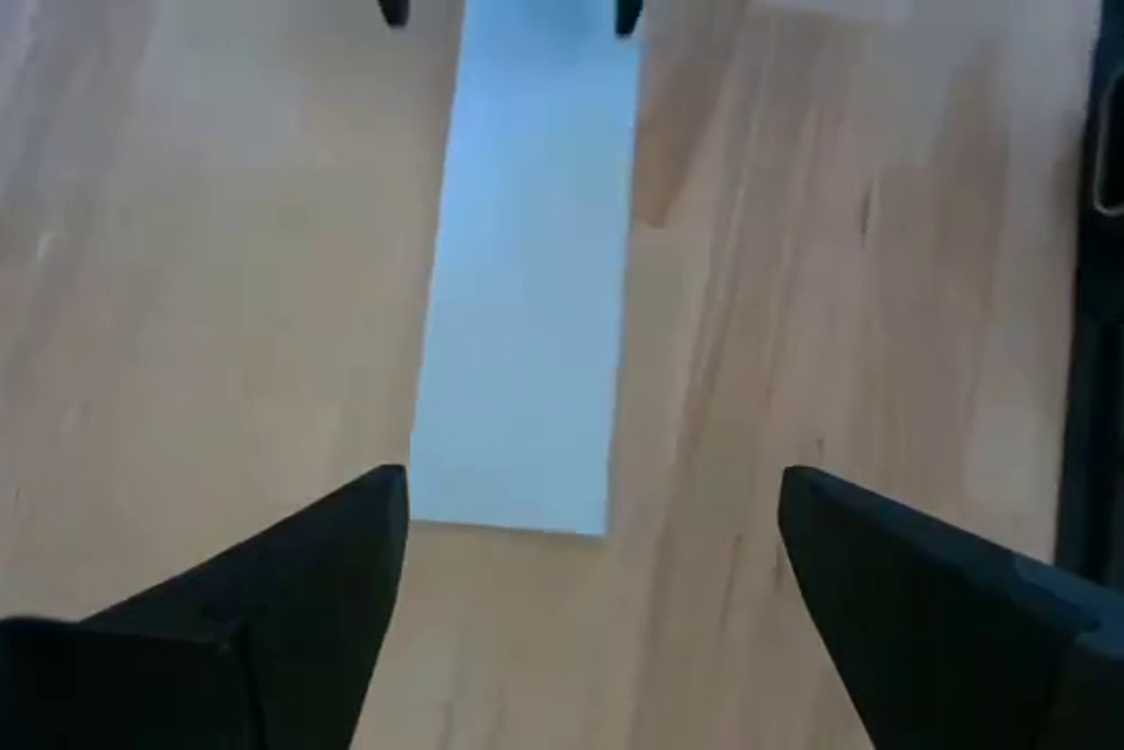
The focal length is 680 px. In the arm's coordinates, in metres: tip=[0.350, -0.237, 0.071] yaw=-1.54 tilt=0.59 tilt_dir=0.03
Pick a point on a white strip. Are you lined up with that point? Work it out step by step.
White strip: at (521, 344)
Spot straight below the gripper: (556, 517)
Gap right in the picture ≈ -0.009 m
Gap up in the picture ≈ 0.045 m
Picture right, in the arm's axes = (cos(yaw), sin(yaw)) = (cos(-1.54), sin(-1.54)) = (0.031, -1.000)
Picture up, in the arm's axes = (-sin(yaw), cos(yaw)) = (1.000, 0.031)
Move = gap right × picture right + gap up × picture up = -0.009 × (0.031, -1.000) + 0.045 × (1.000, 0.031) = (0.045, 0.010) m
Goal = tip + move = (0.350, -0.237) + (0.045, 0.010) = (0.395, -0.227) m
Distance to move = √(0.045² + 0.010²) = 0.046 m
Lined up (within 0.02 m)? 0.046 ≥ 0.02, so no
